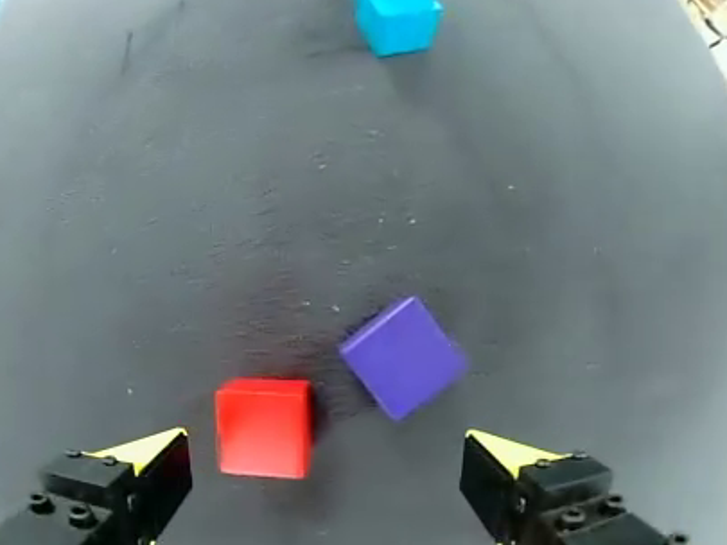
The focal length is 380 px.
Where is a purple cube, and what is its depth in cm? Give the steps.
Position in the image: (404, 357)
Endpoints: (373, 319), (433, 396)
Apparent size = √((433 − 373)² + (396 − 319)²) = 98 px
Real size ≈ 3.2 cm
Depth = focal length × real size / apparent size = 380 × 3.2 / 98 = 12.4 cm
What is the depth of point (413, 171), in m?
0.152
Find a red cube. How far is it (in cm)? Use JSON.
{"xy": [262, 425], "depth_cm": 12.1}
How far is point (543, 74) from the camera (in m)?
0.152
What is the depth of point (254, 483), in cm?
14.7
